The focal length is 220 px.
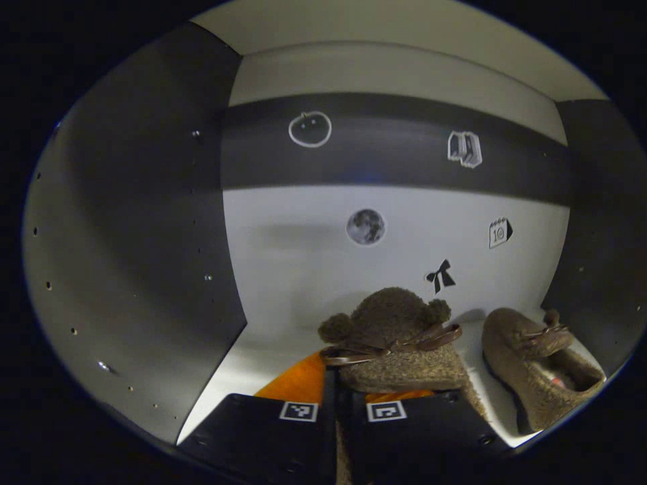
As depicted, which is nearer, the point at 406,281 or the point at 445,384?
the point at 445,384

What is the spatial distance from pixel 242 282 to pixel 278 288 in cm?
4.8

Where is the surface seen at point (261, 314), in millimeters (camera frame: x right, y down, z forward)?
(-86, 111, 270)

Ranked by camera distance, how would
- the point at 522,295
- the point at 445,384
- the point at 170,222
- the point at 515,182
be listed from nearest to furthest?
the point at 445,384, the point at 170,222, the point at 515,182, the point at 522,295

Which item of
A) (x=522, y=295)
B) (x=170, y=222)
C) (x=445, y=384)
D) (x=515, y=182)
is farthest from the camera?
(x=522, y=295)

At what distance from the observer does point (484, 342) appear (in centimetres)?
16.4

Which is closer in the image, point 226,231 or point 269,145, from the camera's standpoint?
point 269,145

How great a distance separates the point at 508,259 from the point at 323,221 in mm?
246

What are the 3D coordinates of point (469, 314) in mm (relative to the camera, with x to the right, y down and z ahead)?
(202, 115, 235)

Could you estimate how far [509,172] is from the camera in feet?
0.557

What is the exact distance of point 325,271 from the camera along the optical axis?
0.236m

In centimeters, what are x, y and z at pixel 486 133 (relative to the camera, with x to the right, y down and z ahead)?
(18.0, -14.4, 16.0)

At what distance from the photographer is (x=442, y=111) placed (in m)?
0.163

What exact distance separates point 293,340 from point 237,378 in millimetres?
95

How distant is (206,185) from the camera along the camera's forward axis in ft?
0.627

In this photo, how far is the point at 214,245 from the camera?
215 millimetres

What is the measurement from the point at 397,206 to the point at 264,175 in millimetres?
142

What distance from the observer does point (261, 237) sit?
0.233m

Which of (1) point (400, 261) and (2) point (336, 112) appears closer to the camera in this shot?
(2) point (336, 112)

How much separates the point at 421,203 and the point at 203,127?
9.46 inches

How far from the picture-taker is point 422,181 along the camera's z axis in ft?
0.632

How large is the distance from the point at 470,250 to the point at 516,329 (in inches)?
4.69

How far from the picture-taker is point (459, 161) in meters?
0.179
